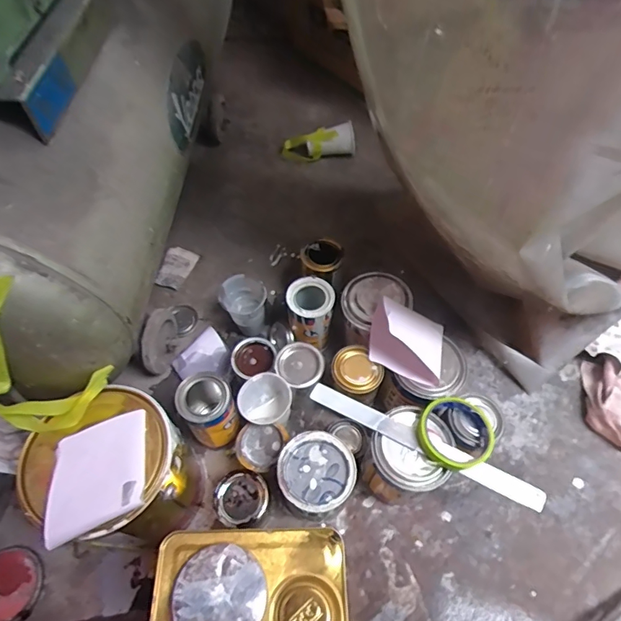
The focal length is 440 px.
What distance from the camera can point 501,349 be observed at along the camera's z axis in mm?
773

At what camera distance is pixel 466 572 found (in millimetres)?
623

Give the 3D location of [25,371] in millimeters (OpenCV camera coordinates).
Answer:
(-295, 63, 460)

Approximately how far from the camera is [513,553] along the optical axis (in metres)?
0.637

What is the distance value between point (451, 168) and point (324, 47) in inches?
36.69

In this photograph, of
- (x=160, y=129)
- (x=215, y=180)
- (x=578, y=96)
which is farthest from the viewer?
(x=215, y=180)

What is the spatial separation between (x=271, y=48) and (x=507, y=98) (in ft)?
3.390

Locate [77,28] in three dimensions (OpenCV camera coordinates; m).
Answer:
(-0.250, -0.302, 0.476)

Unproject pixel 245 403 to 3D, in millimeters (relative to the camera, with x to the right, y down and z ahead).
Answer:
(-99, 142, 674)

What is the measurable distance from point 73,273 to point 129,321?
8.6cm

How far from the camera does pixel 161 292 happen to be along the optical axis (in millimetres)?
871

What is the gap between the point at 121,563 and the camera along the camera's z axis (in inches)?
25.04

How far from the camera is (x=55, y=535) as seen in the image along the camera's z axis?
448mm

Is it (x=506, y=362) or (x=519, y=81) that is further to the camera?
(x=506, y=362)

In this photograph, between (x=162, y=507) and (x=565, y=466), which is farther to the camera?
(x=565, y=466)

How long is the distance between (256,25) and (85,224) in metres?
1.038

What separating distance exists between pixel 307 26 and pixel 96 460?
117.8 cm

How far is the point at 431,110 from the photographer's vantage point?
0.441 meters

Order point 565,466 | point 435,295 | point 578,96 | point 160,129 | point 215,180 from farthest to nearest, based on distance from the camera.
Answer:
point 215,180 > point 435,295 > point 565,466 > point 160,129 > point 578,96

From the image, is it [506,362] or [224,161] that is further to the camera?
[224,161]

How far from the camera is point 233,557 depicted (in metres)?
0.397

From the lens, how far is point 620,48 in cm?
34.8

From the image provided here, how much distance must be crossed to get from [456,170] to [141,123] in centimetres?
38.6
